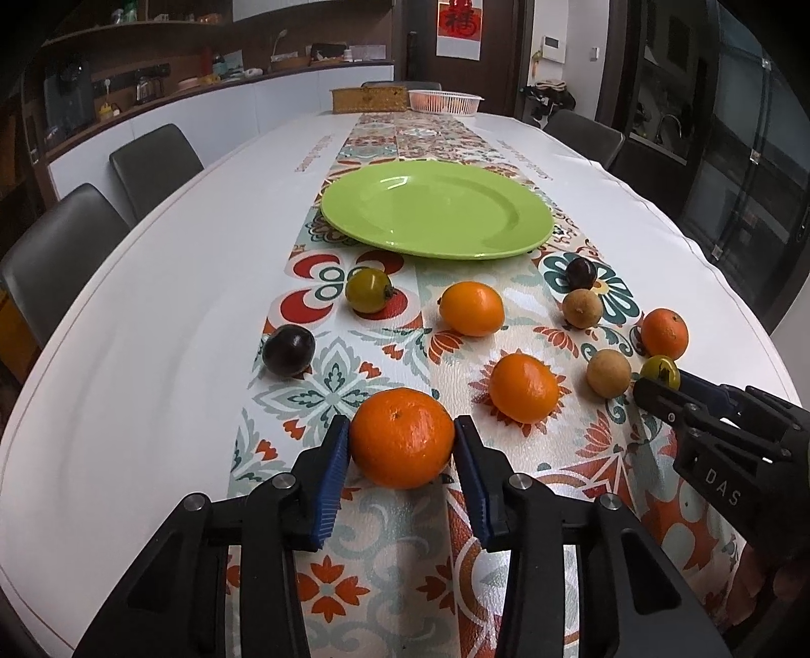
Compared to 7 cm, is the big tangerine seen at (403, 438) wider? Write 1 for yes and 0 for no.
0
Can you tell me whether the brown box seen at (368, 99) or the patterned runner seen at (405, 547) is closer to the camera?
The patterned runner is the nearer one.
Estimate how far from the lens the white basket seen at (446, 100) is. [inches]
Roughly 31.9 in.
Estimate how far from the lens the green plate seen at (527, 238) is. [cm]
Depth: 23.0 cm.
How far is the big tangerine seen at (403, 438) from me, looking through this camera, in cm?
10.2 cm from the camera.
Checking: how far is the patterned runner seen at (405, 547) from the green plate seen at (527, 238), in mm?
I get 232 mm.
